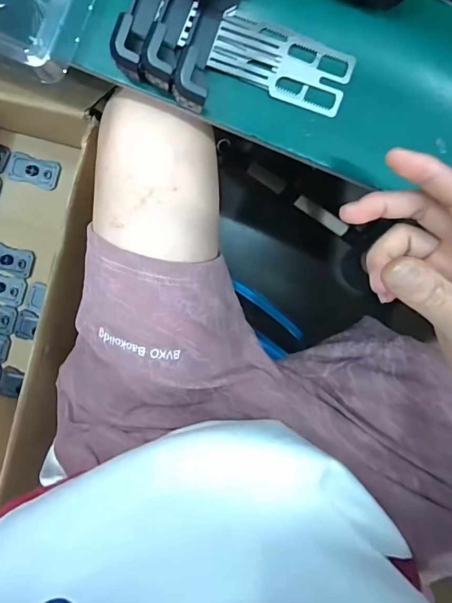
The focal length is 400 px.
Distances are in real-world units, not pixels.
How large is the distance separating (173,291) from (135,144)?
0.135m

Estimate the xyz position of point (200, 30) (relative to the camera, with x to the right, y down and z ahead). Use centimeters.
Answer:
(-1.6, -18.7, 24.4)

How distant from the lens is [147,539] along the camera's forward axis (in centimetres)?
28.4

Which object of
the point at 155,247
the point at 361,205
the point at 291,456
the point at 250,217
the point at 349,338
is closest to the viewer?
the point at 361,205

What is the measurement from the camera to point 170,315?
374 millimetres

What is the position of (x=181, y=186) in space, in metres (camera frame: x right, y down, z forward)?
(-0.038, -0.097, 0.317)

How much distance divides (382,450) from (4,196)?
766 mm

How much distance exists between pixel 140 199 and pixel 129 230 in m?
0.030

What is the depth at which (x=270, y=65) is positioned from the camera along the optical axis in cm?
26.2

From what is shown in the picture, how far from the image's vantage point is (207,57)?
0.253 m

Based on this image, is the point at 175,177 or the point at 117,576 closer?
the point at 117,576

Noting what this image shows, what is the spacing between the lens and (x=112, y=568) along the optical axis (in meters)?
0.262

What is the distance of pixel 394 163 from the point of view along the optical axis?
0.236 metres

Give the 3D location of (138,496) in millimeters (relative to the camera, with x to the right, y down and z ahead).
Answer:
(-62, 121, 290)

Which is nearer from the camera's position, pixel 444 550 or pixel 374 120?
pixel 374 120

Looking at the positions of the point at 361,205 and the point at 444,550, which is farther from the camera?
the point at 444,550

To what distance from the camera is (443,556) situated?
0.457 m

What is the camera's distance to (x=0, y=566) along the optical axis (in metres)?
0.217

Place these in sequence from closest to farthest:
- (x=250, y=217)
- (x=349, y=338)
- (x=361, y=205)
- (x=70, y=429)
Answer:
(x=361, y=205)
(x=70, y=429)
(x=349, y=338)
(x=250, y=217)

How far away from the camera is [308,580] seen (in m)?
0.337

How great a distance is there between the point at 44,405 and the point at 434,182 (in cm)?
47.1

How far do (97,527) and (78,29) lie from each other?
0.329 metres

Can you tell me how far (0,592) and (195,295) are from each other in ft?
0.775
